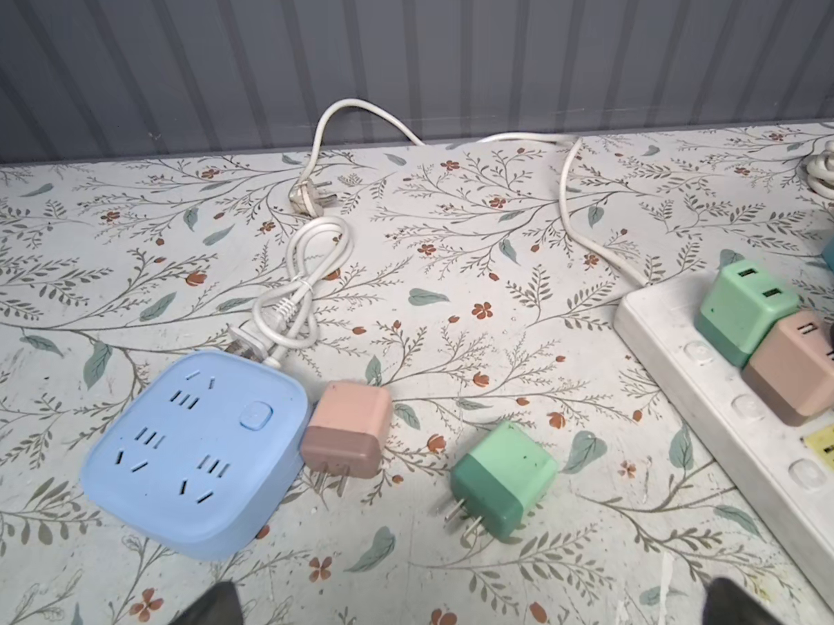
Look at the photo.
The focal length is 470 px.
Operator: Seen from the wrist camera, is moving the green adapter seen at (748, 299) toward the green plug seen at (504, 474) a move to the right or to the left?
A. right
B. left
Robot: B.
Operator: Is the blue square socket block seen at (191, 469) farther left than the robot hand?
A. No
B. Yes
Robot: B.
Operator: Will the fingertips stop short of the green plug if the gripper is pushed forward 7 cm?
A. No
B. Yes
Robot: B.
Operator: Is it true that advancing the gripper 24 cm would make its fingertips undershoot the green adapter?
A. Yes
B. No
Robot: B.
